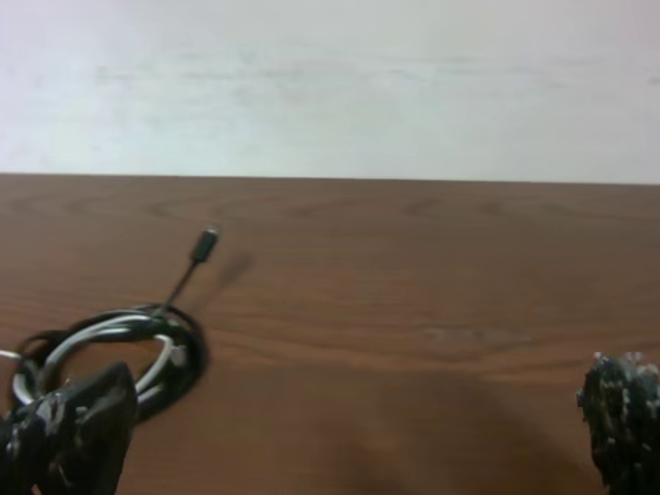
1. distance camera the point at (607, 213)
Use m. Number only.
0.492
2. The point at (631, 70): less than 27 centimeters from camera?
Nope.
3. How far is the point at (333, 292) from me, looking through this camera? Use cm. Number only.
40.5
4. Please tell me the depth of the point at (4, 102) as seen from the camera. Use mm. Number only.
652
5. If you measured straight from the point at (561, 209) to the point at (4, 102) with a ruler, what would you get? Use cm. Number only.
76.4
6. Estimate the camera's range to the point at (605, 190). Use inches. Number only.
21.2
